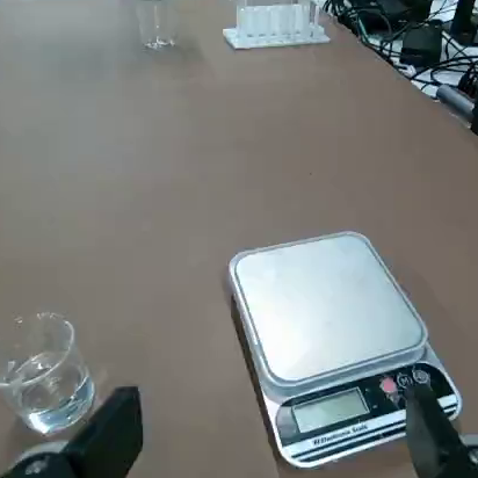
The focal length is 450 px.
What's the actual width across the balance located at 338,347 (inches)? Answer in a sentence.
Width-wise, the balance located at 338,347 comes in at 5.8 inches.
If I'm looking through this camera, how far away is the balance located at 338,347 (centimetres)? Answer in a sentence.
In camera coordinates, the balance located at 338,347 has a depth of 36.0 centimetres.
